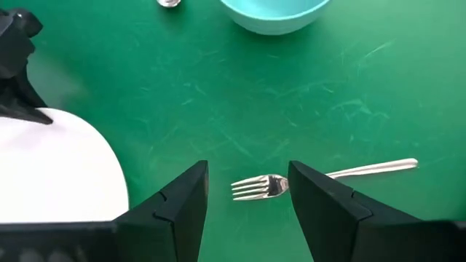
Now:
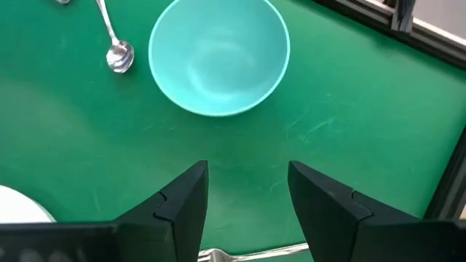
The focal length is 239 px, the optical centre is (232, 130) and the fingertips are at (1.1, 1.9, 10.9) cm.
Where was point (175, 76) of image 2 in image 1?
out of view
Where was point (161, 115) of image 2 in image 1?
[211, 47]
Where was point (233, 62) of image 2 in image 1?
out of view
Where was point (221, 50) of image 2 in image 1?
out of view
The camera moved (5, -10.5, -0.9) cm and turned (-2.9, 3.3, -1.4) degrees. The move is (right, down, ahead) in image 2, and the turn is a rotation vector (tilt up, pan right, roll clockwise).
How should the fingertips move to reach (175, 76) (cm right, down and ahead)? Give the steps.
Same point in image 1: out of view, so can't triangulate
Estimated depth ≈ 26.8 cm
Right of the camera = (x - centre x) * depth / focal length = (175 - 232) * 26.8 / 239 = -6.4 cm
Down from the camera = (y - centre y) * depth / focal length = (76 - 130) * 26.8 / 239 = -6.1 cm
From the fingertips = (right, down, depth) - fingertips = (-6.4, -6.1, 26.8) - (1.1, 1.9, 10.9) = (-7.5, -8.0, 15.9) cm
Would the fingertips close on that exact spot? no
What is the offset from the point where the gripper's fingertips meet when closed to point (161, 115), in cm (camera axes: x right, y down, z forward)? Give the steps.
Same point in image 1: (211, 47)
Lens distortion: small
Without the rotation = (211, 47) rotated by (2.9, -3.3, 1.4) degrees = (199, 32)
Parallax in y = 32 - 115 = -83 px
Pixels from centre = 32 - 130 = -98 px
Depth = (focal length * move down - pixels from centre * move ahead) / parallax = (239 * (-10.5) - (-98) * (-0.9)) / (-83) = (-2509.5 - 88.2) / (-83) = -2597.7 / (-83) = 31.3 cm
Right of the camera = (x - centre x) * depth / focal length = (161 - 232) * 31.3 / 239 = -9.3 cm
Down from the camera = (y - centre y) * depth / focal length = (115 - 130) * 31.3 / 239 = -2.0 cm
From the fingertips = (right, down, depth) - fingertips = (-9.3, -2.0, 31.3) - (1.1, 1.9, 10.9) = (-10.4, -3.9, 20.4) cm
Would the fingertips close on that exact spot? no
